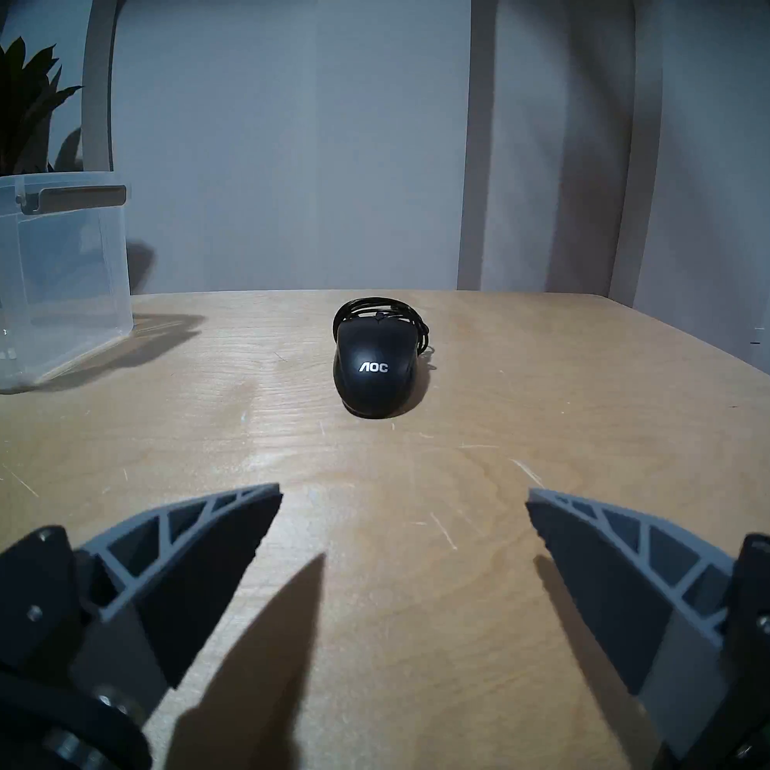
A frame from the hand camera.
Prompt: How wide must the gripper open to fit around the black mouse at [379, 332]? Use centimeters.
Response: Width-wise, the black mouse at [379, 332] comes in at 5.4 centimeters.

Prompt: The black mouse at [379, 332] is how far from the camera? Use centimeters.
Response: The z-distance from the camera to the black mouse at [379, 332] is 25.4 centimeters.

